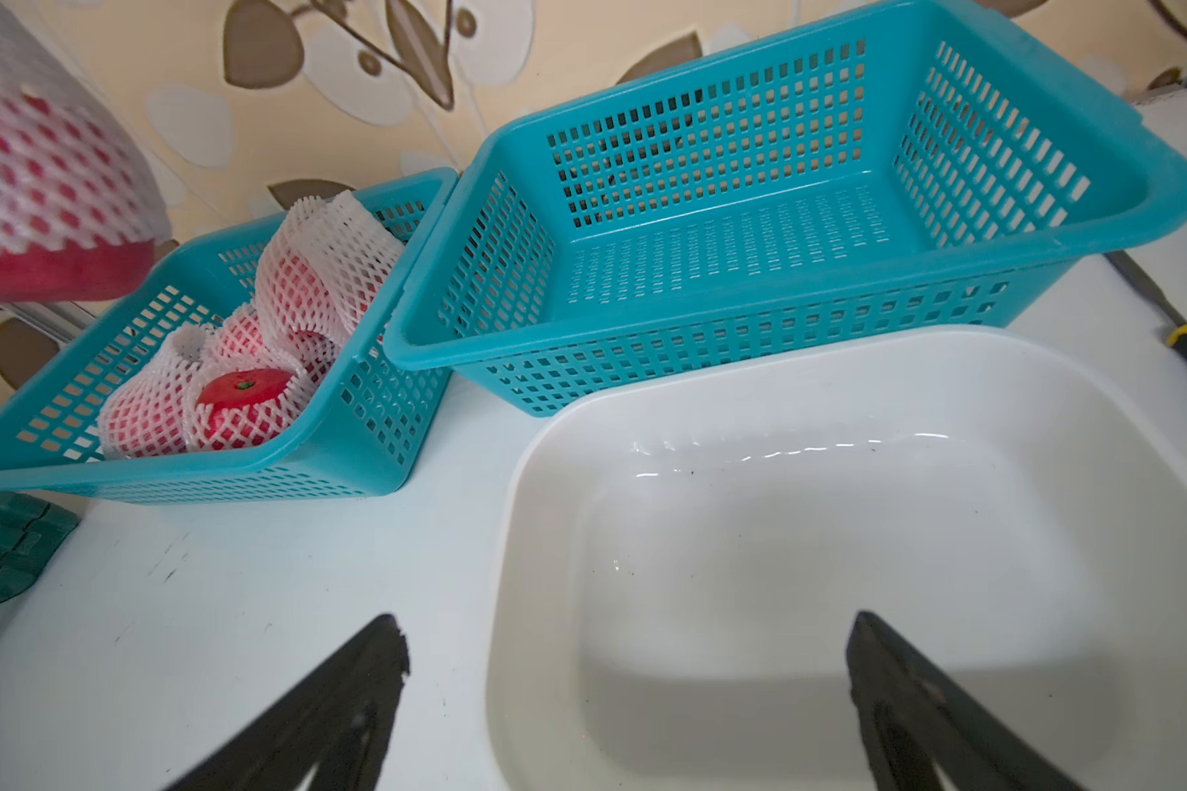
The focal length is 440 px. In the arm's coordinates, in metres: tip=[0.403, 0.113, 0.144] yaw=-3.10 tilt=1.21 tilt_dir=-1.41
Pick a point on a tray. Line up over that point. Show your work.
Tray: at (796, 358)
Where the gripper would land: (710, 726)
Offset right in the picture ≈ 0.066 m
Offset up in the picture ≈ 0.122 m
Picture right, in the arm's axes = (cos(yaw), sin(yaw)) = (cos(-3.10), sin(-3.10)) = (-0.999, -0.042)
Picture up, in the arm's axes = (-sin(yaw), cos(yaw)) = (0.042, -0.999)
Move = offset right * picture right + offset up * picture up = 0.066 * (-0.999, -0.042) + 0.122 * (0.042, -0.999) = (-0.061, -0.125) m
Goal = tip + move = (0.403, 0.113) + (-0.061, -0.125) = (0.342, -0.012) m
Length of the move = sqrt((-0.061)^2 + (-0.125)^2) = 0.139 m
Lined up before moving (within 0.02 m)? 0.139 >= 0.02, so no
